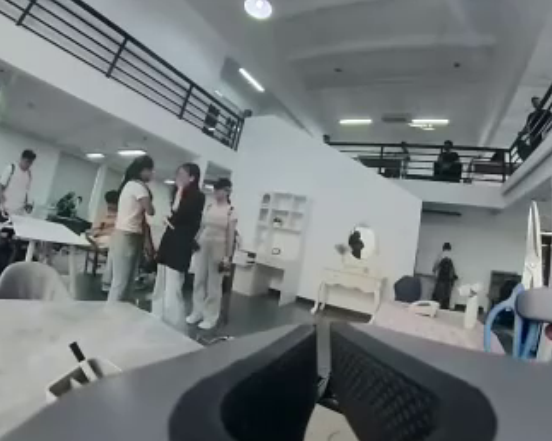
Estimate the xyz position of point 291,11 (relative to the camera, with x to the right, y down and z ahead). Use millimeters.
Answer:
(188, -4389, 4406)

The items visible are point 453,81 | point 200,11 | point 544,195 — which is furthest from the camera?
point 453,81

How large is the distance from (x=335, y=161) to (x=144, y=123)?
10.195 feet

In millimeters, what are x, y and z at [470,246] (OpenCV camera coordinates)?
(3975, 643, 4425)

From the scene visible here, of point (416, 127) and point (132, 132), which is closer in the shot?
point (132, 132)

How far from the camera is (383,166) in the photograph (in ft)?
17.535

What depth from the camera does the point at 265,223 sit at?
15.102 ft

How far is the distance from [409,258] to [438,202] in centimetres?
168.4

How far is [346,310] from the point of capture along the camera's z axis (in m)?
3.853

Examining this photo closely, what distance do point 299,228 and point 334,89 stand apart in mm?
4690

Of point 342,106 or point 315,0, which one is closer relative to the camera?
point 315,0

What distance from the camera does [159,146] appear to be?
442.3cm

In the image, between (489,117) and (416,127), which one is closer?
(489,117)

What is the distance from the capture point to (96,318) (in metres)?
0.761

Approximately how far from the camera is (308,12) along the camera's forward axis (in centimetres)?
435.2

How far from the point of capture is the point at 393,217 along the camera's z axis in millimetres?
3650

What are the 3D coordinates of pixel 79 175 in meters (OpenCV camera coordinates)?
(-5.488, -1.116, 6.373)

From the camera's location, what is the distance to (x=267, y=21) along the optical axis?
15.809 feet

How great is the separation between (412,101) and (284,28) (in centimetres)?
400.8

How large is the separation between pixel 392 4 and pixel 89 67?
16.972 feet

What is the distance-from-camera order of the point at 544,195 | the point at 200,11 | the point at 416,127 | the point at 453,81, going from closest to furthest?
the point at 544,195, the point at 200,11, the point at 453,81, the point at 416,127

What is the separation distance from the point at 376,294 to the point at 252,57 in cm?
547.2

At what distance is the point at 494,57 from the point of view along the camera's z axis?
11.888 ft
